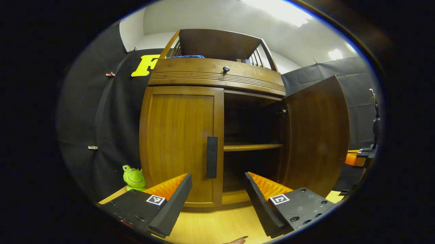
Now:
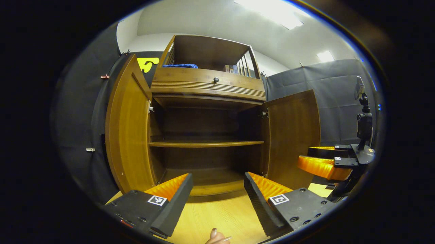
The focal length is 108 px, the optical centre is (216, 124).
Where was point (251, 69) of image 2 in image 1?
[266, 64]
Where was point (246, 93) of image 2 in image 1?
[263, 86]
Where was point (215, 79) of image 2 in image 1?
[225, 69]
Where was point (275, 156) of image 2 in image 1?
[296, 162]
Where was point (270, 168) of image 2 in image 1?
[288, 176]
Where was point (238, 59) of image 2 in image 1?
[251, 53]
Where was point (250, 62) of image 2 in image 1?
[264, 56]
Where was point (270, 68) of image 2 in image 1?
[283, 66]
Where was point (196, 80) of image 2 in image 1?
[202, 70]
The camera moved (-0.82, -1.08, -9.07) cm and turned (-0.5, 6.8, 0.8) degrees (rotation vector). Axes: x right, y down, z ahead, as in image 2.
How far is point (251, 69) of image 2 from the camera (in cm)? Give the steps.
Match in image 1: (266, 64)
Lens distortion: too large to triangulate
Estimated depth ≈ 116.8 cm
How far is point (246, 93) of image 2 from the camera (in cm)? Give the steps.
Match in image 1: (263, 86)
Lens distortion: too large to triangulate
Estimated depth ≈ 49.4 cm
